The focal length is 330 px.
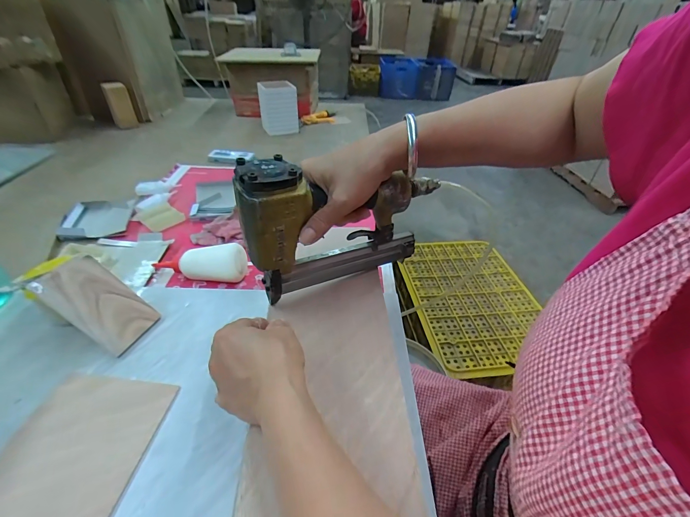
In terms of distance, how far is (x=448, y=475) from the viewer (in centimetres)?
40.3

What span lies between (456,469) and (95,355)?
0.475 meters

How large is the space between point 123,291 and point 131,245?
9.43 inches

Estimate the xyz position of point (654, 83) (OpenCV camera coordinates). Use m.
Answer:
(0.202, -0.114, 0.216)

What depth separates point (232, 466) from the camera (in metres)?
0.331

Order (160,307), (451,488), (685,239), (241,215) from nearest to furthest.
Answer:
(685,239) < (241,215) < (451,488) < (160,307)

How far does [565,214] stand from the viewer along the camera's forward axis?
2.111 meters

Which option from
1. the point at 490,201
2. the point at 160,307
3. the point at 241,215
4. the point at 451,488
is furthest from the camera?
the point at 490,201

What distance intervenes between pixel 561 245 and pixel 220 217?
1.986m

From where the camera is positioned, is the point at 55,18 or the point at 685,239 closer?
the point at 685,239

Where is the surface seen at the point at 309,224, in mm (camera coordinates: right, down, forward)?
(-36, -34, 333)

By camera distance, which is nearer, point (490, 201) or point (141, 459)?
point (141, 459)

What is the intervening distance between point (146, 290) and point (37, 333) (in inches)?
5.51

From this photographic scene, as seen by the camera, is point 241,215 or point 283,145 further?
point 283,145

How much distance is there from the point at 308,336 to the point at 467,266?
98.4 centimetres

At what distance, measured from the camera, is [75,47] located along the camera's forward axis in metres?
1.049

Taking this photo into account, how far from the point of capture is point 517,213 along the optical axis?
207.6cm

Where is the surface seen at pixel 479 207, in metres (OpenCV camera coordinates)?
(0.817, -0.309, 2.004)

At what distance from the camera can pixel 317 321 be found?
381 mm

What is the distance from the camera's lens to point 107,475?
1.050ft

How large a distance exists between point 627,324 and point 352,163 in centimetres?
23.9

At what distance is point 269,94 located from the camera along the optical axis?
110.6cm

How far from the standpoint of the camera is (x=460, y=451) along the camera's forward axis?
411 mm
